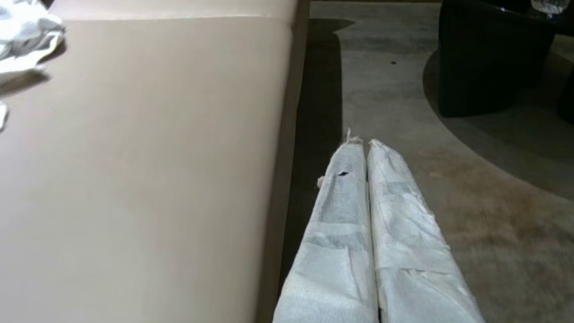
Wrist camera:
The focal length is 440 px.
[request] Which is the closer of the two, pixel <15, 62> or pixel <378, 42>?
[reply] pixel <15, 62>
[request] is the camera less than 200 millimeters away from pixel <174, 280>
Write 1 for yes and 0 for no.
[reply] 0
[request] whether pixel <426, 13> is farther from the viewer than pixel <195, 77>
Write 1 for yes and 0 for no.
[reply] 1
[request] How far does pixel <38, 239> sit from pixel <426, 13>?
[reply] 1878 millimeters
